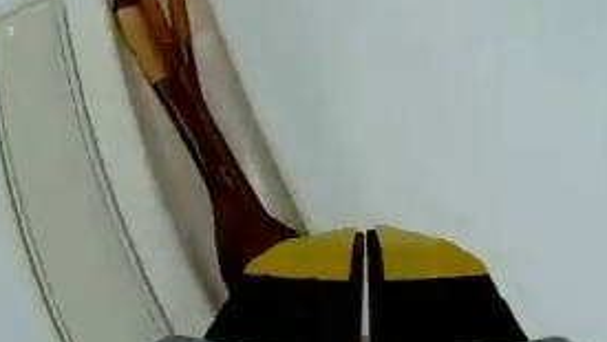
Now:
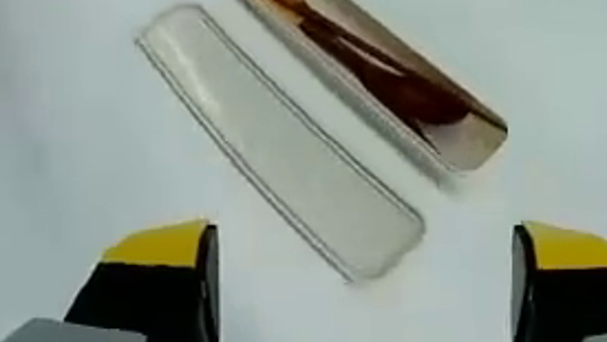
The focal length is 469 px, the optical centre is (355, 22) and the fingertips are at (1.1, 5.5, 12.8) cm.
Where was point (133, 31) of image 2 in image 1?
out of view
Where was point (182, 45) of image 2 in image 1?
[20, 57]
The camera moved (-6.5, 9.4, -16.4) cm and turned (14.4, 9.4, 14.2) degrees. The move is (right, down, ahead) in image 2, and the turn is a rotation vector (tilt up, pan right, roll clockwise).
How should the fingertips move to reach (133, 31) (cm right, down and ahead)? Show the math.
Match in image 1: out of view, so can't triangulate
Depth by eye ≈ 32.2 cm
Right of the camera ≈ -16.6 cm
Down from the camera ≈ 0.7 cm
From the fingertips = (right, down, depth) - fingertips = (-16.6, 0.7, 32.2) - (1.1, 5.5, 12.8) = (-17.7, -4.8, 19.4) cm
If I closed now, would that point be between the fingertips? no
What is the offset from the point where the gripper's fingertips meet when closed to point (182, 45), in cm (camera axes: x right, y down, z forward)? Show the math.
Match in image 1: (20, 57)
Lens distortion: too large to triangulate
Depth by eye ≈ 31.7 cm
Right of the camera ≈ -12.3 cm
Down from the camera ≈ 1.7 cm
From the fingertips = (right, down, depth) - fingertips = (-12.3, 1.7, 31.7) - (1.1, 5.5, 12.8) = (-13.4, -3.8, 18.9) cm
If I closed now, would that point be between the fingertips? no
